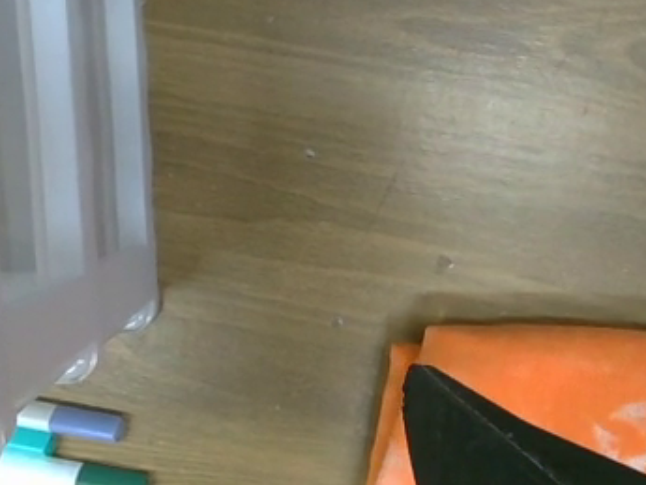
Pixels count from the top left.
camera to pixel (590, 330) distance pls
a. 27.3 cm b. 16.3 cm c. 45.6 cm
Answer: a. 27.3 cm
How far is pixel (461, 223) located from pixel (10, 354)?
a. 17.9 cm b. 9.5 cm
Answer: a. 17.9 cm
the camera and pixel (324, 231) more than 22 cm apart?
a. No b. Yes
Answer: b. Yes
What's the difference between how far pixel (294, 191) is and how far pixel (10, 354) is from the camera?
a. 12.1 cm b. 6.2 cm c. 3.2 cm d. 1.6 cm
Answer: a. 12.1 cm
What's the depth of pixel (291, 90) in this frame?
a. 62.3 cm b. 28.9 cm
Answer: b. 28.9 cm
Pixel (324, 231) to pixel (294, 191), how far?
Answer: 2.0 cm
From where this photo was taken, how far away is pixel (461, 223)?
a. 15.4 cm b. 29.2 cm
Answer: b. 29.2 cm
